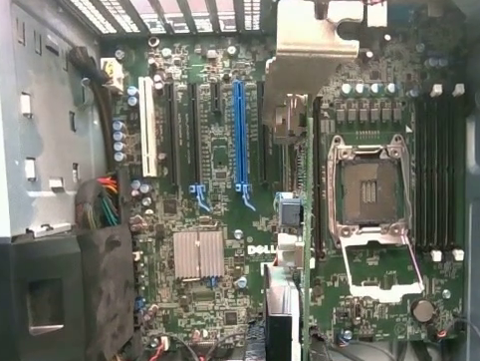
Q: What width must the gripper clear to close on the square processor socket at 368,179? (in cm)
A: Roughly 5.3 cm
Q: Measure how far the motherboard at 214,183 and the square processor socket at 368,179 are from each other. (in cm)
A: Roughly 14.1 cm
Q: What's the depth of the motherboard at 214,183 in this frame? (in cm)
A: Roughly 35.7 cm
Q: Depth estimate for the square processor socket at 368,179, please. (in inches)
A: Roughly 14.1 in
